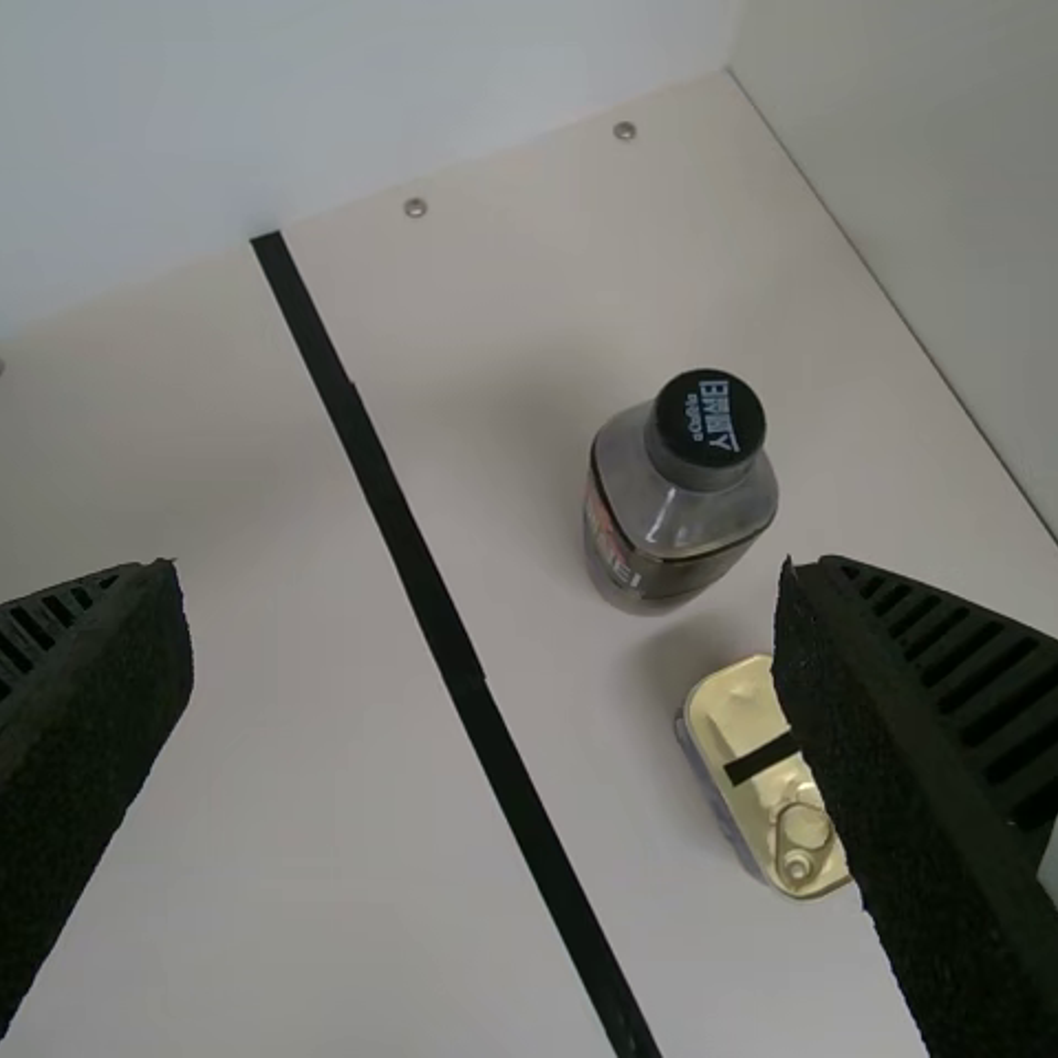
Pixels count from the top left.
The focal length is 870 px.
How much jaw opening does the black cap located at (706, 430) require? approximately 3.8 centimetres
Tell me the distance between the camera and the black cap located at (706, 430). approximately 29.1 centimetres
